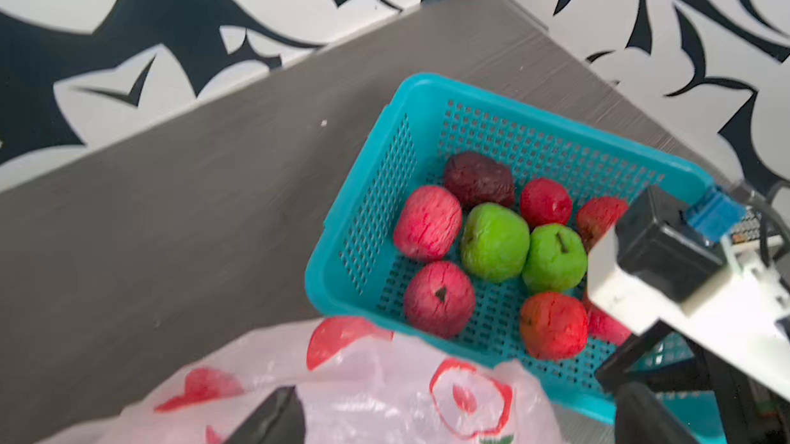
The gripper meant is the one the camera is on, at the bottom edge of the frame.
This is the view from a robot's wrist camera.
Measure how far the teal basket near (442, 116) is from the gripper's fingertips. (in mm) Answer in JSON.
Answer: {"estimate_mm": 406}
